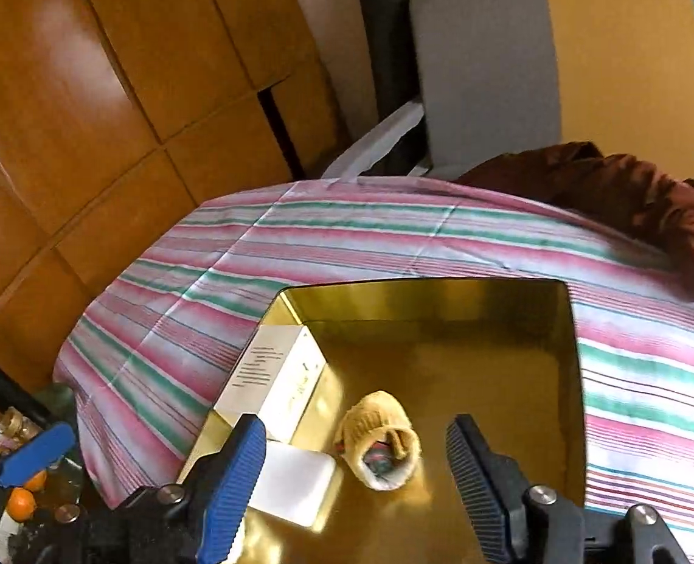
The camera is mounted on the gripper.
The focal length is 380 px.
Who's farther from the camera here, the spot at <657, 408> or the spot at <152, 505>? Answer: The spot at <657, 408>.
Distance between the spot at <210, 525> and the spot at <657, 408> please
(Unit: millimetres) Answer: 303mm.
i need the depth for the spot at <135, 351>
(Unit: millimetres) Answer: 483mm.
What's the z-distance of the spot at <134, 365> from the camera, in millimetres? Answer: 458mm.
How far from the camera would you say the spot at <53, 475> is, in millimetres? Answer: 355mm.
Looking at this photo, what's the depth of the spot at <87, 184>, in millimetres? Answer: 709mm.
